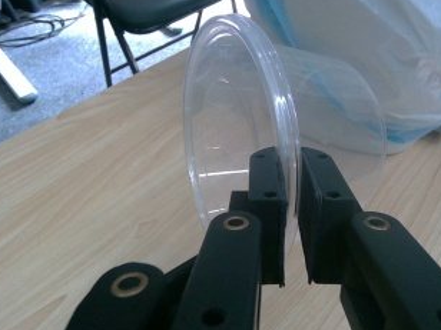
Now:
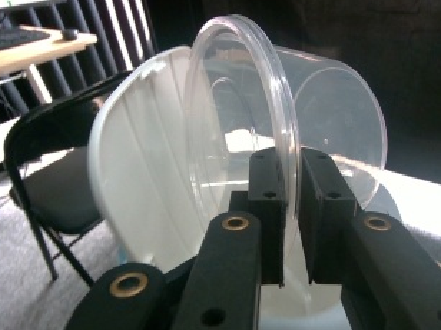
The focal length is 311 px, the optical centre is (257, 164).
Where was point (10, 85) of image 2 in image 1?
out of view
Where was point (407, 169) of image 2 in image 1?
out of view
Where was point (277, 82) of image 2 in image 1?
moved
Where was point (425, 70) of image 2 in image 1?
out of view
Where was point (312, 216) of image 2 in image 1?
on the gripper
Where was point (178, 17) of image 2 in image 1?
out of view
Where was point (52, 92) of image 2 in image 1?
out of view
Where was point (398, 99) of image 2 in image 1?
out of view
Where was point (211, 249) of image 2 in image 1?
on the gripper
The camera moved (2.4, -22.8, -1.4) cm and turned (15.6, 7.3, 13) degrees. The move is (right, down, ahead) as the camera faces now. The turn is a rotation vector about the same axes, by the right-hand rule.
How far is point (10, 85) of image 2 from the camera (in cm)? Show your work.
In image 1: out of view, so can't triangulate
Estimated depth ≈ 149.6 cm
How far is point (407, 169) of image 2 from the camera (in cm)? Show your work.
In image 1: out of view, so can't triangulate
Estimated depth ≈ 128.6 cm
